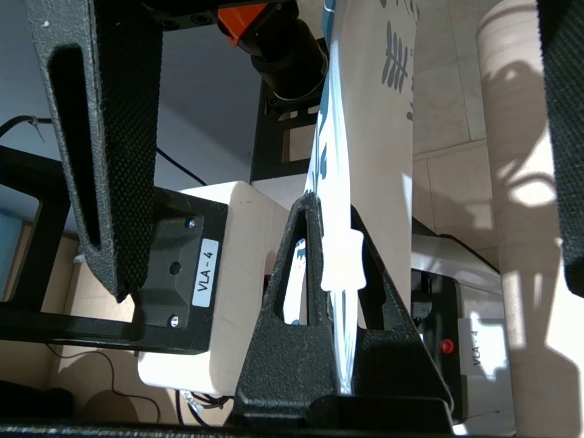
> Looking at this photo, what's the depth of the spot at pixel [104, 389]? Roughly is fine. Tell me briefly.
Looks like 1471 millimeters.
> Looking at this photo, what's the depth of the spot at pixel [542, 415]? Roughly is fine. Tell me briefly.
Looks like 245 millimeters.
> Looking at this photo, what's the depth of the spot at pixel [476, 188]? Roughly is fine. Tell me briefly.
Looks like 971 millimeters.
